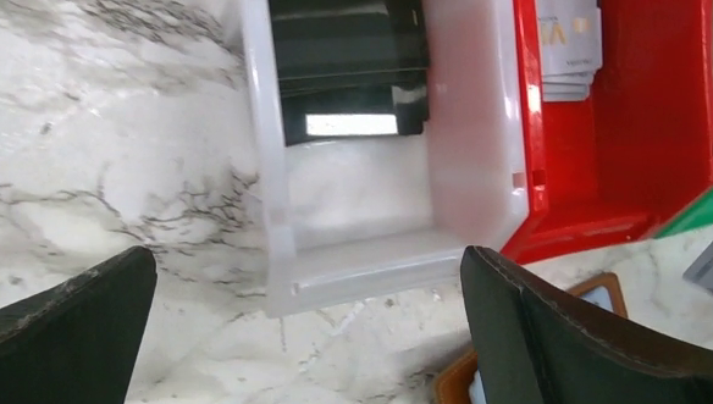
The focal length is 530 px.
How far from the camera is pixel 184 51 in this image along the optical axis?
0.869 ft

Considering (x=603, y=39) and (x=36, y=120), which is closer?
(x=36, y=120)

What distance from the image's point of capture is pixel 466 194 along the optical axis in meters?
0.276

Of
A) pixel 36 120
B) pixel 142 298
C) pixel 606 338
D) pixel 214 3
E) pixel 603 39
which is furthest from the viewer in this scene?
pixel 603 39

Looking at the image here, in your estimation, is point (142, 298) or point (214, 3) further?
point (214, 3)

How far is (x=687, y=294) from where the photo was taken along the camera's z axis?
391mm

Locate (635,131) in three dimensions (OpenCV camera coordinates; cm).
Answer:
(16.6, -4.2, 31.9)

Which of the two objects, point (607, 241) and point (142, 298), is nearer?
point (142, 298)

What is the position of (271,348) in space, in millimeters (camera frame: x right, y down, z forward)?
(-48, 81, 294)

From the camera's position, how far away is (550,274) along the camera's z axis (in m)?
0.350

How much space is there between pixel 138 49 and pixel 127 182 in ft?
0.219

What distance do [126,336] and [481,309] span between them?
87mm

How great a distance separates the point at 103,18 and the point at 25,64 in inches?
1.66

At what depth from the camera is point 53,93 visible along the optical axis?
0.811ft

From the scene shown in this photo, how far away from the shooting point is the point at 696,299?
394 millimetres

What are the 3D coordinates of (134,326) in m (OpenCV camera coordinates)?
(-0.056, 0.031, 0.132)

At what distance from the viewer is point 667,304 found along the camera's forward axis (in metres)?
0.385

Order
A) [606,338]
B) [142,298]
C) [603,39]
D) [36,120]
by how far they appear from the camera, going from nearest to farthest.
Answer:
[606,338], [142,298], [36,120], [603,39]

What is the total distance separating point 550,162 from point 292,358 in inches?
7.84

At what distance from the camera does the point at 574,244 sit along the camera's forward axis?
1.015 feet

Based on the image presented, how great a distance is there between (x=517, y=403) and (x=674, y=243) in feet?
1.097

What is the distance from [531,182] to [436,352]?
0.134 m

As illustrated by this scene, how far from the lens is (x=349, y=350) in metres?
0.309
